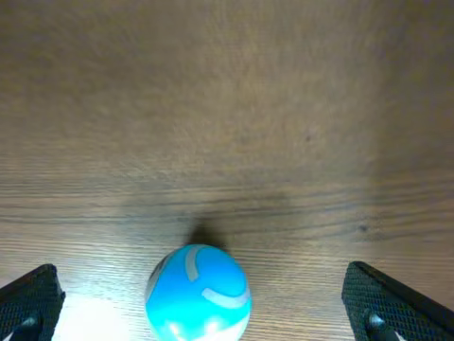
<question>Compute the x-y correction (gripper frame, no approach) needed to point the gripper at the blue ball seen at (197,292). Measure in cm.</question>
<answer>0.3 centimeters left, then 4.9 centimeters down.</answer>
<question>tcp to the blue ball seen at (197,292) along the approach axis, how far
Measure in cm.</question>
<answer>4.0 centimeters forward.</answer>
